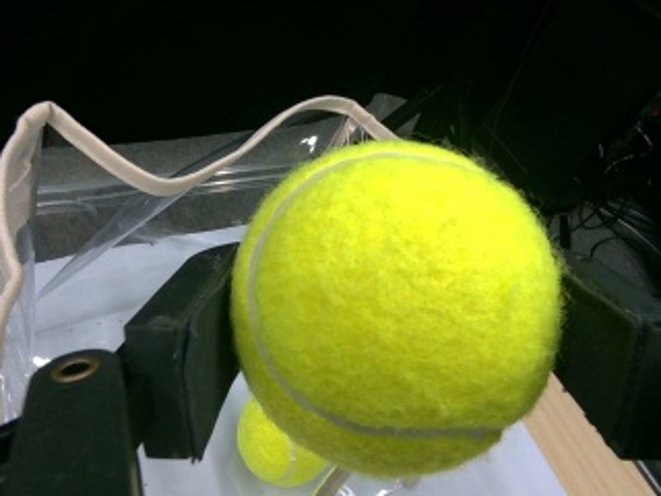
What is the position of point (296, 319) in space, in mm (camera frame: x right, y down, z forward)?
(-5, 12, 73)

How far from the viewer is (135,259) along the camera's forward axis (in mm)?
388

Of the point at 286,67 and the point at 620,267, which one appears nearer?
the point at 286,67

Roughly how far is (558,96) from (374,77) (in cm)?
54.3

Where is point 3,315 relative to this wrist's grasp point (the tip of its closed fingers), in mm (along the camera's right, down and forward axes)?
(-112, 14, 26)

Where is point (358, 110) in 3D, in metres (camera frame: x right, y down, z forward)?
(0.020, -0.095, 0.309)

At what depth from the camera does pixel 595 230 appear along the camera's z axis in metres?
1.537

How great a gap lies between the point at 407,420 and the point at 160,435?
1.54 inches

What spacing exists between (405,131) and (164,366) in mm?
1496

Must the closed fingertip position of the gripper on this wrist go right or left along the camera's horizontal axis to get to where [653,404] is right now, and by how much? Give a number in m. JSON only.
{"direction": "right", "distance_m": 0.036}

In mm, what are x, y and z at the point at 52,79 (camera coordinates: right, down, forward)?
(-611, -371, 1010)

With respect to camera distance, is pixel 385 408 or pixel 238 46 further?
pixel 238 46

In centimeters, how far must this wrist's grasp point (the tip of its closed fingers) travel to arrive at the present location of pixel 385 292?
4.3

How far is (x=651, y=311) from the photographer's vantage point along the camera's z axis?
0.226 feet

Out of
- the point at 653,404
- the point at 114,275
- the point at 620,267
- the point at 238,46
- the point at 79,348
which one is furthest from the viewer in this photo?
the point at 620,267

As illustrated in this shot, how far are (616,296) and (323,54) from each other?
1245mm

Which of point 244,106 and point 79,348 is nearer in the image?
point 79,348

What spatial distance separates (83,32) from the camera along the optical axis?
94.0cm

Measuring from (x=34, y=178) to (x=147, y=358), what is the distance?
0.666 ft

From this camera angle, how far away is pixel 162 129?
3.947 feet

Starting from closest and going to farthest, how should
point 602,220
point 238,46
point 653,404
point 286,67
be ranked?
1. point 653,404
2. point 238,46
3. point 286,67
4. point 602,220

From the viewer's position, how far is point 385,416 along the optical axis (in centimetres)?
7.1

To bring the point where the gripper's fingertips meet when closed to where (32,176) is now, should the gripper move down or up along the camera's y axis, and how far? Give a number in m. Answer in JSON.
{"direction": "up", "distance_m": 0.041}

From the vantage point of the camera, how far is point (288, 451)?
10.69 inches

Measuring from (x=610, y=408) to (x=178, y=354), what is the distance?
7.0cm

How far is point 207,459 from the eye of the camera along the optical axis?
30.9 centimetres

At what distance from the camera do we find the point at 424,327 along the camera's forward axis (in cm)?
6.9
